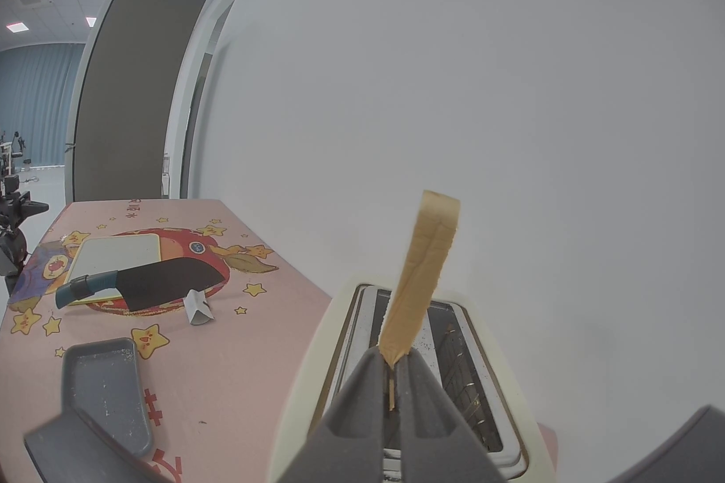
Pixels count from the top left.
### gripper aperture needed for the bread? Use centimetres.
1.1

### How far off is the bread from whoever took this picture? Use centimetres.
6.8

